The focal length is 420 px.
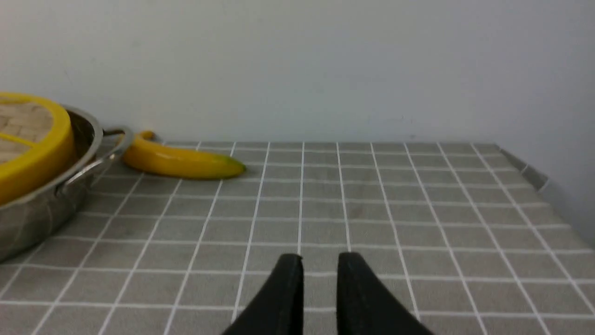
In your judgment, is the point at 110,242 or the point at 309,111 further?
the point at 309,111

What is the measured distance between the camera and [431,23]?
50.0cm

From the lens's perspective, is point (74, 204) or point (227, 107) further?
point (227, 107)

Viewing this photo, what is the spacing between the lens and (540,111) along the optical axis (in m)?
0.555

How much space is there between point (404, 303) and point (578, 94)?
39.7 centimetres

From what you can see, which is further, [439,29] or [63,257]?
[439,29]

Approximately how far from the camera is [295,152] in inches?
21.78

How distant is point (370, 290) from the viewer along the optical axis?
0.092 metres

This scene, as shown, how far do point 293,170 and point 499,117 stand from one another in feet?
0.938

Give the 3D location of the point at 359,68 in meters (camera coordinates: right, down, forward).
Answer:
(0.067, -0.135, 0.534)

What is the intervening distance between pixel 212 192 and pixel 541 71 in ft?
1.400

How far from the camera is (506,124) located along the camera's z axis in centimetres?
56.8

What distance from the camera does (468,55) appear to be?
0.518 m

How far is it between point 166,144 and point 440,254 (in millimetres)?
388

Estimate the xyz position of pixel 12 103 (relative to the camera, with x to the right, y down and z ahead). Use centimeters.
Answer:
(-30.4, -7.5, 43.7)

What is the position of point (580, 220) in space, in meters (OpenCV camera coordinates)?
(0.420, 0.070, 0.649)

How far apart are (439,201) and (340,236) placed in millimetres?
128

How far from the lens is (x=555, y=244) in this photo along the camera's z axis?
0.397 m

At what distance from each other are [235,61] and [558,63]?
0.398 meters

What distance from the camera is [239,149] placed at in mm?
561

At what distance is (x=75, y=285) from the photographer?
0.349 m
